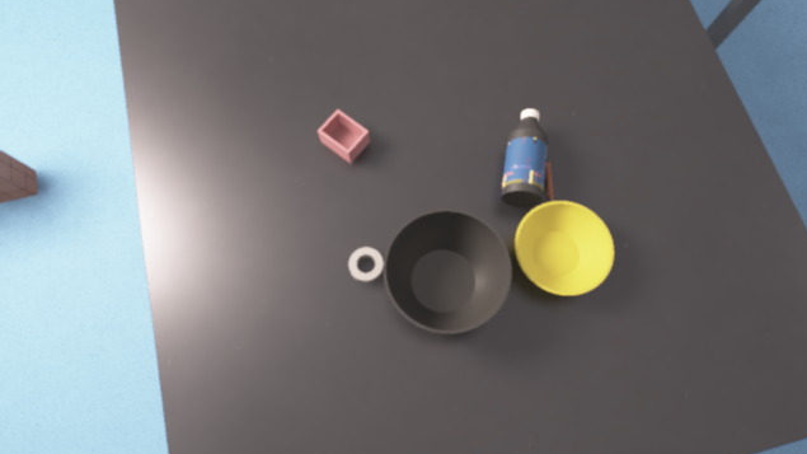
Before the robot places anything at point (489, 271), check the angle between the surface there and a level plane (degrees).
54
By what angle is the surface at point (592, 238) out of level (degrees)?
46
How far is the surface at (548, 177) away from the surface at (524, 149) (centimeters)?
8.2
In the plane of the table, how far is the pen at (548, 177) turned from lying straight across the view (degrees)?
90
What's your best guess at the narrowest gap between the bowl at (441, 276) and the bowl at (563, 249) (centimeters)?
2.7
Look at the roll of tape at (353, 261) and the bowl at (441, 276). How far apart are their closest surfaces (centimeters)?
2.3
